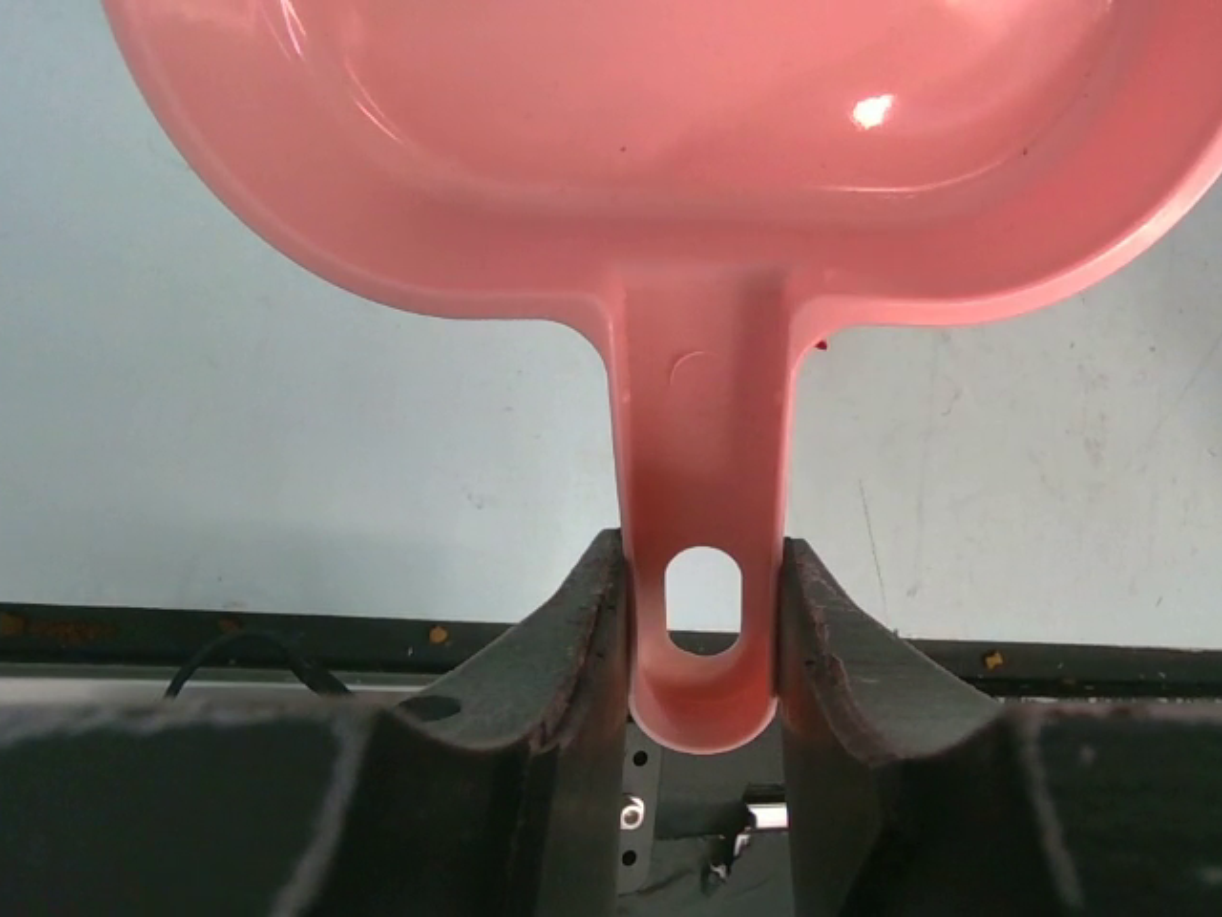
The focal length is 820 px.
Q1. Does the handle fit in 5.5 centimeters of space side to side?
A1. Yes.

